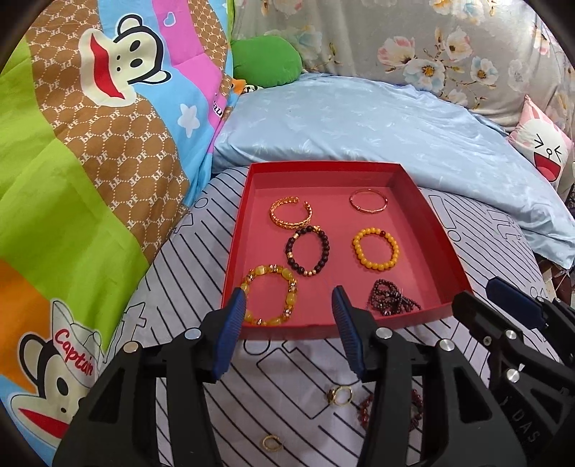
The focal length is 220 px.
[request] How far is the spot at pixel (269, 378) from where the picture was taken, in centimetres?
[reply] ~17 cm
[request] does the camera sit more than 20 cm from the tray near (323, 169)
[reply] Yes
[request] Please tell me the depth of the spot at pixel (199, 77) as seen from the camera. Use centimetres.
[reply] ~35 cm
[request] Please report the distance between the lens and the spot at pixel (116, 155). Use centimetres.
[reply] ~21 cm
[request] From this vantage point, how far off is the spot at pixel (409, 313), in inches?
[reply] ~6 in
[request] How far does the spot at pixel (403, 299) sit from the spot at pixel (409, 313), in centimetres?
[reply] ~5 cm
